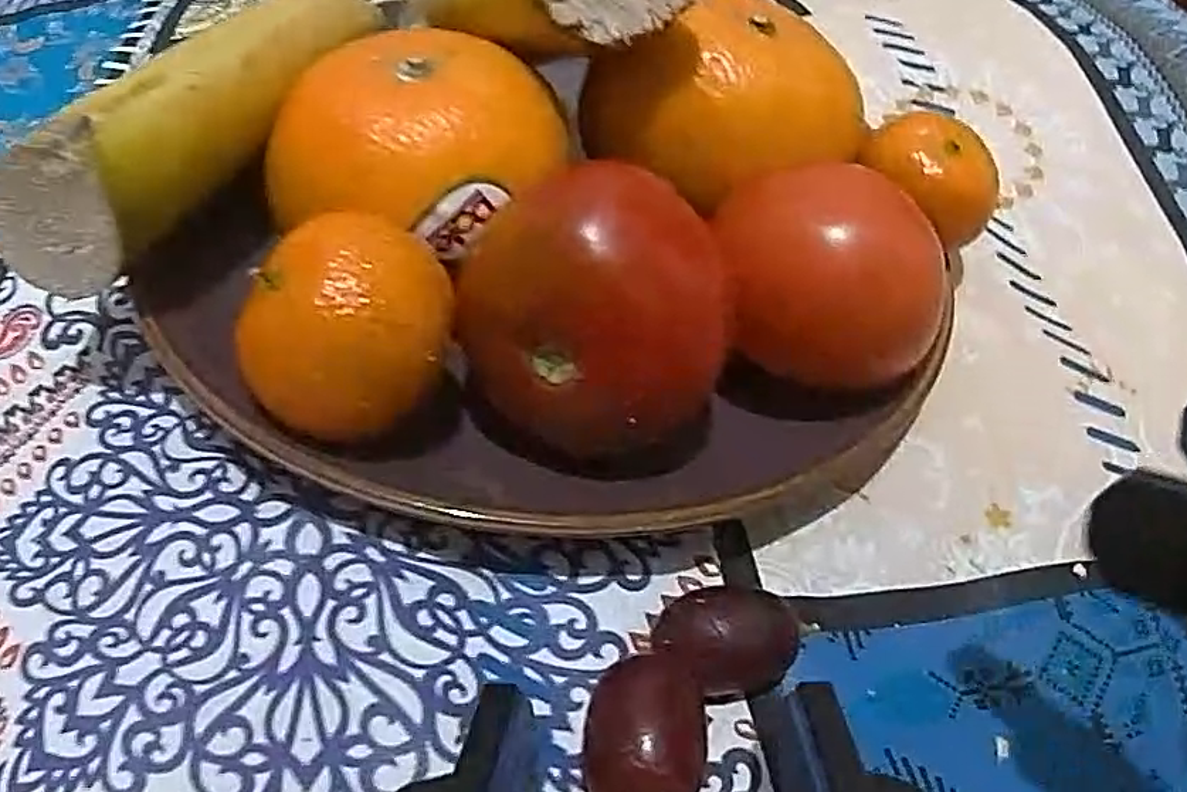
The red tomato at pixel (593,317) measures 4 centimeters across.
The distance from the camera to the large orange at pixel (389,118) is 14 centimeters.
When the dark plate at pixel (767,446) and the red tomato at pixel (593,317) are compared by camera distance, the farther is the dark plate.
